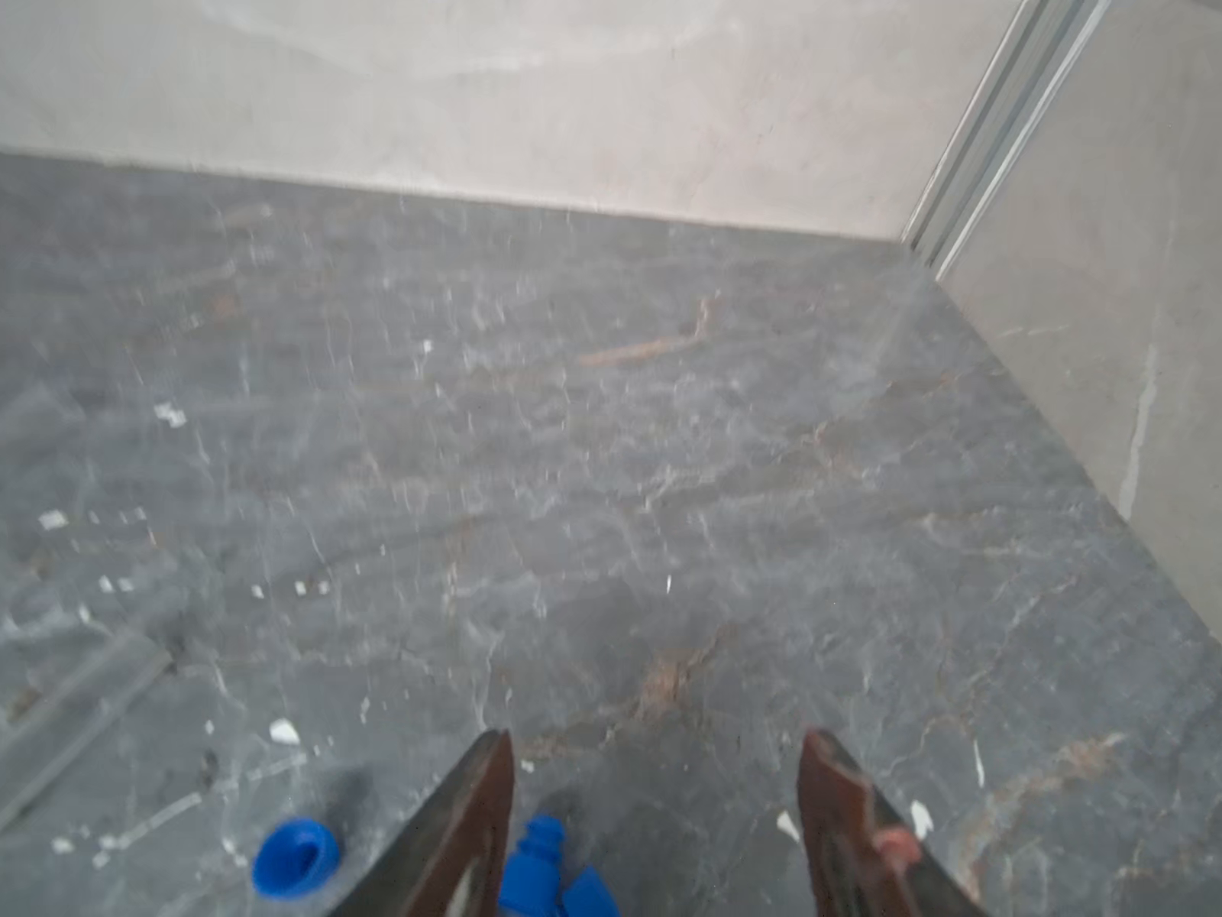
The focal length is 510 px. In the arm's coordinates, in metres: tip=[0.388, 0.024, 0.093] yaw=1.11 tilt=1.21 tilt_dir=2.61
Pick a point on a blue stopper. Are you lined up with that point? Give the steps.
Blue stopper: pixel (295, 864)
Where the gripper would land if lowered vertically: (620, 832)
Error right in the picture ≈ -0.086 m
Error up in the picture ≈ -0.009 m
Picture right, in the arm's axes = (cos(yaw), sin(yaw)) = (cos(1.11), sin(1.11)) = (0.445, 0.896)
Picture up, in the arm's axes = (-sin(yaw), cos(yaw)) = (-0.896, 0.445)
Move = error right × picture right + error up × picture up = -0.086 × (0.445, 0.896) + (-0.009) × (-0.896, 0.445) = (-0.030, -0.081) m
Goal = tip + move = (0.388, 0.024) + (-0.030, -0.081) = (0.358, -0.057) m
Length of the move = √((-0.030)² + (-0.081)²) = 0.086 m
Lined up (within 0.02 m)? 0.086 ≥ 0.02, so no
